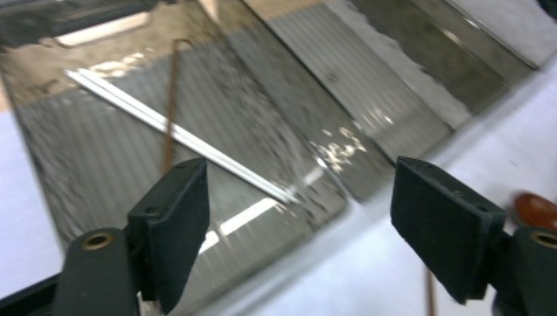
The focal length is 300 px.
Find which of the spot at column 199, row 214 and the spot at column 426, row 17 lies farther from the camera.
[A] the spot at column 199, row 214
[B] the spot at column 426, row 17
B

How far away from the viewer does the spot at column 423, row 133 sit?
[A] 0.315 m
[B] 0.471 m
A

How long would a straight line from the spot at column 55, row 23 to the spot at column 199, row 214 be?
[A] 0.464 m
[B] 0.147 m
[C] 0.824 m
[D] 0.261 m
D

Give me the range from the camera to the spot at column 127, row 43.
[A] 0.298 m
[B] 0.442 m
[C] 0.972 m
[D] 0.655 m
A

